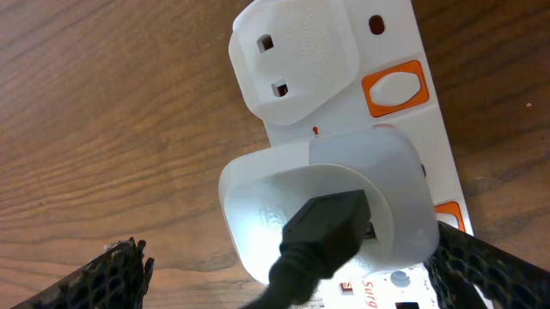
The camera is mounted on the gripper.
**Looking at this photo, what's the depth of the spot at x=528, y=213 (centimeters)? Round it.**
11cm

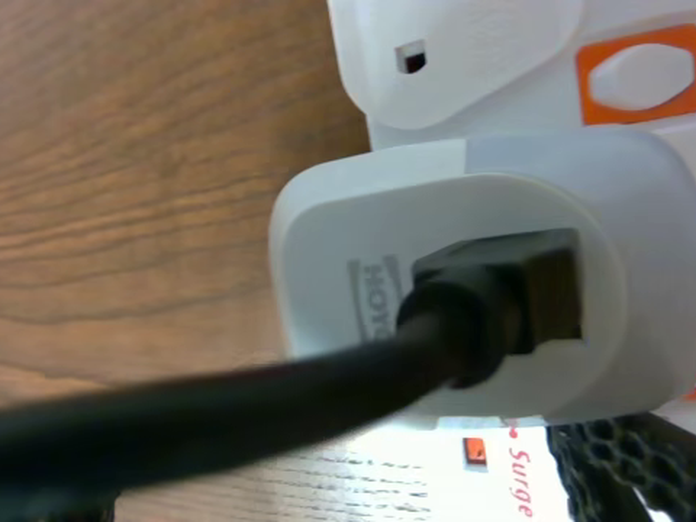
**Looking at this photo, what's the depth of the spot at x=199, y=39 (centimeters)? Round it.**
15cm

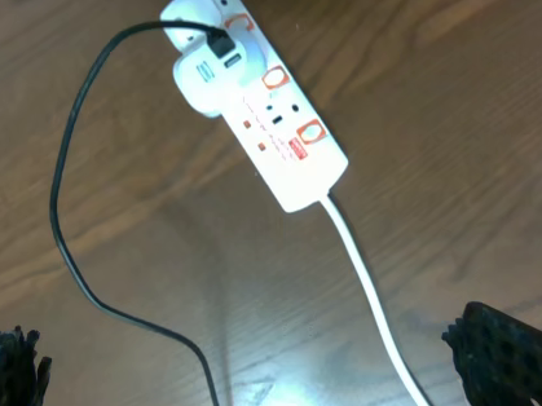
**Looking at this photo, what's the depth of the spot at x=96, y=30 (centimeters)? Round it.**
38cm

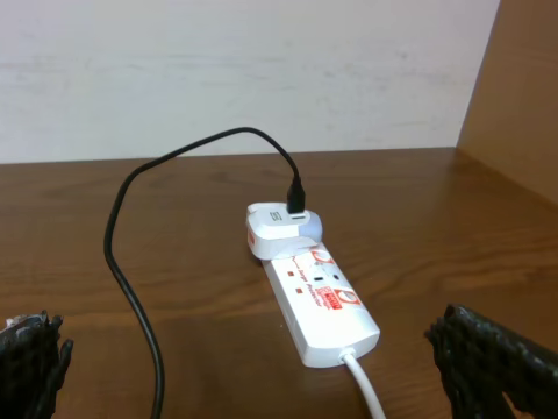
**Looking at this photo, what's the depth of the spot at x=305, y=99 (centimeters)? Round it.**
61cm

